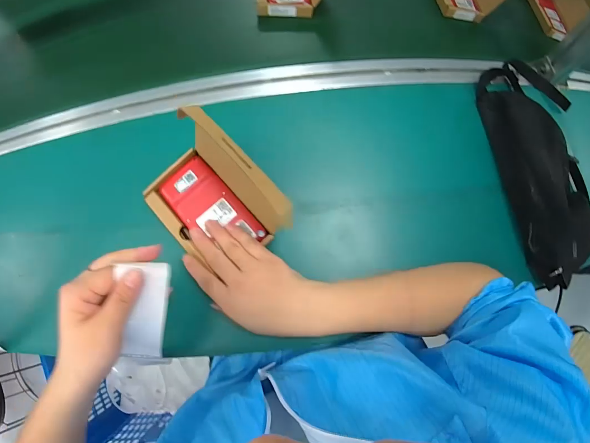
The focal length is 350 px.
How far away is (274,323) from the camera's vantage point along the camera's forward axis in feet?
1.038

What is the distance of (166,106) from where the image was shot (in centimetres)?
39.3

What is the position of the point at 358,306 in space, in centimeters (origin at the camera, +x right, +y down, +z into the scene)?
(6.3, 8.0, 31.8)

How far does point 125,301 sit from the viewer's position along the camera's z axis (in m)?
0.220

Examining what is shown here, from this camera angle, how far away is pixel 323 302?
0.319m

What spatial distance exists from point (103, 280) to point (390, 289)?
10.04 inches

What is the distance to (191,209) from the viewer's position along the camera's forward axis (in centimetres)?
36.1

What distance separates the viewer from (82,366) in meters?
0.196

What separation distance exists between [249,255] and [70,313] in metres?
0.180

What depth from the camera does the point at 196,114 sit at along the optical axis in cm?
27.7

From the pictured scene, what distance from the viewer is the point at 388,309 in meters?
0.317

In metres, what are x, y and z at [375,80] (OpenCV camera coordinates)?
(0.114, -0.186, 0.429)

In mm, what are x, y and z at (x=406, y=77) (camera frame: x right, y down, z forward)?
(163, -194, 432)

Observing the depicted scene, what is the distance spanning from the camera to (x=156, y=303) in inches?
9.49
